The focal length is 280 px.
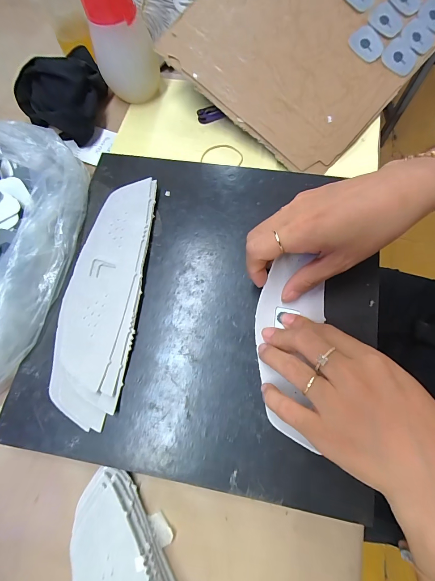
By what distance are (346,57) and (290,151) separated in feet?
0.424

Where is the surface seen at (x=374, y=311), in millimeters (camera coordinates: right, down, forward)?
(139, 19, 246)

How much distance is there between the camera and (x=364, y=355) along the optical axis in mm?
185

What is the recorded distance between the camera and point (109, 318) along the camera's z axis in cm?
25.2

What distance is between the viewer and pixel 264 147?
321 millimetres

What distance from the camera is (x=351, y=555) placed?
8.45 inches

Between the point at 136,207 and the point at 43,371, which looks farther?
the point at 136,207

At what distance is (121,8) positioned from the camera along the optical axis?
0.280m

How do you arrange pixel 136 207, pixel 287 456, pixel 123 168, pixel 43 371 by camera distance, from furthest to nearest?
pixel 123 168, pixel 136 207, pixel 43 371, pixel 287 456

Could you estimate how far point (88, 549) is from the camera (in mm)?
208

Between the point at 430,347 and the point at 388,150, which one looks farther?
the point at 388,150

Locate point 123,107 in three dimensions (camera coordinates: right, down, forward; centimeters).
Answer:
(-12.5, -24.4, 37.4)

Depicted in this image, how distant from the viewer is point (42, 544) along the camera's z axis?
9.27 inches

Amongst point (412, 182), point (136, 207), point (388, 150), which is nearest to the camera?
point (412, 182)

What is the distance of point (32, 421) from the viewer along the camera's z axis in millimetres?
238

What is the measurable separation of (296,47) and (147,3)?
7.99 inches

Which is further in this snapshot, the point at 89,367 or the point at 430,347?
the point at 430,347

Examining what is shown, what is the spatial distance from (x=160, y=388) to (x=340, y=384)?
14.4 cm

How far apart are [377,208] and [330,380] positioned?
0.398 feet

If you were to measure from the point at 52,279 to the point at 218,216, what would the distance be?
168 mm

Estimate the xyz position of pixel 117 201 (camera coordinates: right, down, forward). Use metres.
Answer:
(-0.101, -0.091, 0.287)

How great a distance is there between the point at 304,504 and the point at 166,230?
0.260 metres

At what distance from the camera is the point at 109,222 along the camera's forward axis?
0.279 metres
